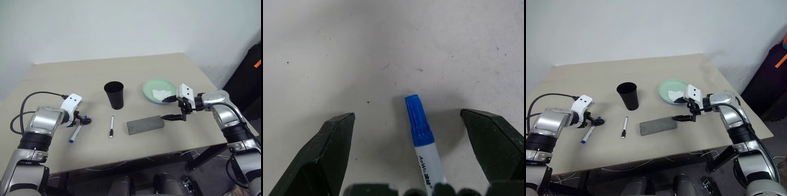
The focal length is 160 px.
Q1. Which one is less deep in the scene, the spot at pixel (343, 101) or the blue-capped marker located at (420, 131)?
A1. The closer one is the blue-capped marker located at (420, 131).

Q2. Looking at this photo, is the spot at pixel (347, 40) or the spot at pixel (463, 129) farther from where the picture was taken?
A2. The spot at pixel (347, 40) is the more distant one.

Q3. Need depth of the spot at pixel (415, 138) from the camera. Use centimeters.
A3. Approximately 9.6 cm.

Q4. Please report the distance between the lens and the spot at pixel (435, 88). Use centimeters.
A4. Close to 11.1 cm.

